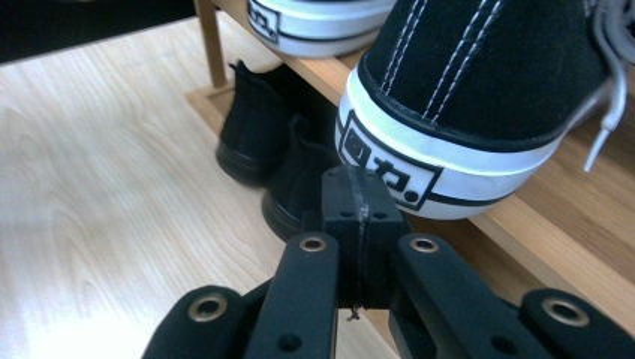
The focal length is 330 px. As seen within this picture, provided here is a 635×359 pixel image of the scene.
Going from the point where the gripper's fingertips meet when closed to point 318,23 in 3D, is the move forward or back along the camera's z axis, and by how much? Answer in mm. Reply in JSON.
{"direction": "forward", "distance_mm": 59}

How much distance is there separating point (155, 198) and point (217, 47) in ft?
0.644

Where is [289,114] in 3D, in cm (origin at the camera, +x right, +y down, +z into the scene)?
(-2.4, -5.7, 28.9)

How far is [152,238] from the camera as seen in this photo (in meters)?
0.311

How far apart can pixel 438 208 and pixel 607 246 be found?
7.3 centimetres

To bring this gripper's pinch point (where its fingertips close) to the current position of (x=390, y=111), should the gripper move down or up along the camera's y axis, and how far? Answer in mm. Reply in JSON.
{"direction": "up", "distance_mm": 33}

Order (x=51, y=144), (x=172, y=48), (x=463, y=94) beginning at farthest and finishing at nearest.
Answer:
(x=172, y=48), (x=51, y=144), (x=463, y=94)

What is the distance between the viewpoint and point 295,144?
0.233 m

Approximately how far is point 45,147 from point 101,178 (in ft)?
0.277

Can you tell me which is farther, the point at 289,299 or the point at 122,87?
the point at 122,87

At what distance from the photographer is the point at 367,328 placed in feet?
0.920

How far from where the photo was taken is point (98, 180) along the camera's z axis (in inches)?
13.56

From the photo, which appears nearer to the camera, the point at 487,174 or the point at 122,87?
the point at 487,174

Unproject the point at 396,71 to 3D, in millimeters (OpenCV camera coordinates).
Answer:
(31, -42, 125)

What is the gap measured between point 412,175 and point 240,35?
51.6cm

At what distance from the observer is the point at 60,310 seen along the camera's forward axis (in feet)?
0.873

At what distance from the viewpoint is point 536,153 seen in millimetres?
121

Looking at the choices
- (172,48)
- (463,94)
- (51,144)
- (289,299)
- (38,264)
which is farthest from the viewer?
(172,48)

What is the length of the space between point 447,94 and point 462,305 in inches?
3.27

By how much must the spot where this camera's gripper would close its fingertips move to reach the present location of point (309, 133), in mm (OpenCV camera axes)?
(-15, -43, 149)

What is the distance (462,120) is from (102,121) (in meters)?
0.422

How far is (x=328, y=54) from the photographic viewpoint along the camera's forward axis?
186 millimetres

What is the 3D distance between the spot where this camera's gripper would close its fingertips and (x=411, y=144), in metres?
0.036

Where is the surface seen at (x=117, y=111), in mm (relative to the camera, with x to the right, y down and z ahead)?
(-252, -86, 408)

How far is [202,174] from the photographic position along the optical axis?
1.188 feet

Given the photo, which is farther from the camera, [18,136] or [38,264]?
[18,136]

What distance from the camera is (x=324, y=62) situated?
187 millimetres
